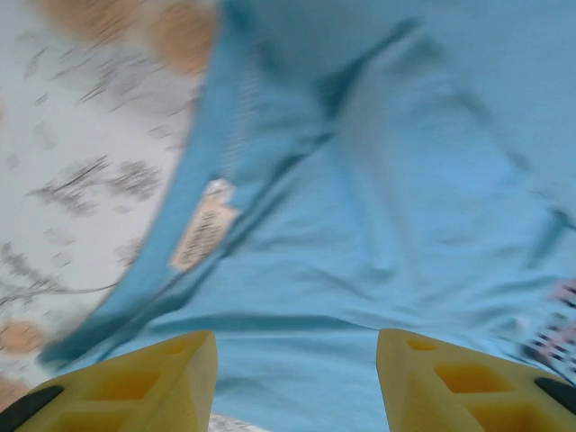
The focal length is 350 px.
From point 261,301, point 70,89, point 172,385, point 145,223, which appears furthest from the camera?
point 261,301

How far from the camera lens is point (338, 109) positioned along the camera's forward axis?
0.533 feet

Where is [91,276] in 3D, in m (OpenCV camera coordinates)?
(-0.096, 0.029, 0.168)

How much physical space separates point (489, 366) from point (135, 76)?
0.157 m

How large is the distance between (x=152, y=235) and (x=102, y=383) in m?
0.107

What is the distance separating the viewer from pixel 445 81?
16.6 centimetres

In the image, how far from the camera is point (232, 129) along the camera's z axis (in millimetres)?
158

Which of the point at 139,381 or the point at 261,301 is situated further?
the point at 261,301

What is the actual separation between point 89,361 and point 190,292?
6.2 cm

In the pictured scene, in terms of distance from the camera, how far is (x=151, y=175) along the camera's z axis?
15.9cm

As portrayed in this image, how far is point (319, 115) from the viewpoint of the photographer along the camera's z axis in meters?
0.162

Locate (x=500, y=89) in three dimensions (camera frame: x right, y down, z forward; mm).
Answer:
(104, -63, 172)

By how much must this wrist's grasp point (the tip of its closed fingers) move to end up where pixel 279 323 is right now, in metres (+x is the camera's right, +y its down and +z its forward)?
(-0.008, 0.024, 0.097)

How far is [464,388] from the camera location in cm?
7.2

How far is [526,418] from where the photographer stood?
2.27 inches

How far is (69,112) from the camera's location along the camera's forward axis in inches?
5.75

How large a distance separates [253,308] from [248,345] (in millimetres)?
23

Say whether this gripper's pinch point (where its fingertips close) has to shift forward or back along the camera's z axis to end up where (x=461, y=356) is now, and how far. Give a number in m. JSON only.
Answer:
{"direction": "back", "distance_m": 0.021}

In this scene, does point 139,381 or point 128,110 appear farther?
point 128,110

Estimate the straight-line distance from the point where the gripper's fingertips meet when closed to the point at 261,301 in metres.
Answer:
0.094

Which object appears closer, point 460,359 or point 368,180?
point 460,359

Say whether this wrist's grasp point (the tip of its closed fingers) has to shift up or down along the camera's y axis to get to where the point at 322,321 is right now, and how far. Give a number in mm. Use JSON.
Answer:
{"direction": "down", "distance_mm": 24}

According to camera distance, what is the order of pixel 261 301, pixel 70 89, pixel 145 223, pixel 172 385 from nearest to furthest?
pixel 172 385 < pixel 70 89 < pixel 145 223 < pixel 261 301

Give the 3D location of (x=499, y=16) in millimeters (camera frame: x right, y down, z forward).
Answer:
(97, -93, 161)

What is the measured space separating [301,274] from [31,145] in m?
0.137

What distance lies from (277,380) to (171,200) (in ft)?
0.393

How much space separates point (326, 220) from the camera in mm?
178
